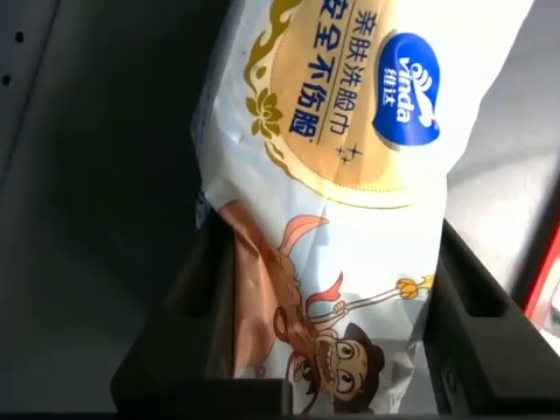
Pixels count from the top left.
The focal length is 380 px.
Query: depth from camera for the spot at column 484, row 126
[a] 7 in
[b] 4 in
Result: a
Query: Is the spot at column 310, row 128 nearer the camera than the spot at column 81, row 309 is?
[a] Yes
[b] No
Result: a
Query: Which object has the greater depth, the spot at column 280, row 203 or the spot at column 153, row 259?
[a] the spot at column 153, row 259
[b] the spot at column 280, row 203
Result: a
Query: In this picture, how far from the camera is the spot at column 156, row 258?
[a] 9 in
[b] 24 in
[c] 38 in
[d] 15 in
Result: a
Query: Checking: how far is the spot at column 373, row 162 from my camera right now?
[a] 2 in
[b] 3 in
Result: b
